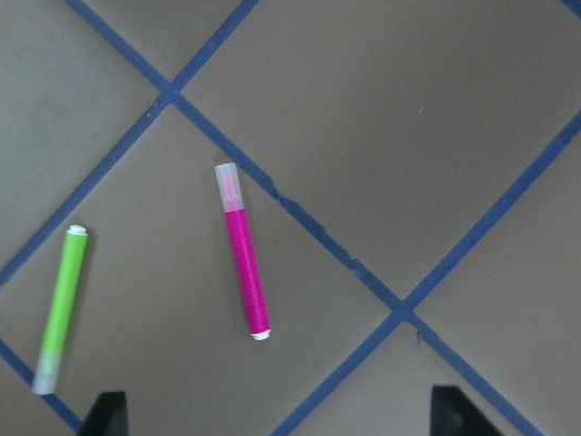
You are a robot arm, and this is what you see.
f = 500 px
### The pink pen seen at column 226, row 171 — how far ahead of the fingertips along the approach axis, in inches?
8.4 inches from the fingertips.

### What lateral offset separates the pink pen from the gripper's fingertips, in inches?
My estimate is 0.9 inches to the left.

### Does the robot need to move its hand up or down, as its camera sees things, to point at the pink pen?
Up, toward the pink pen.

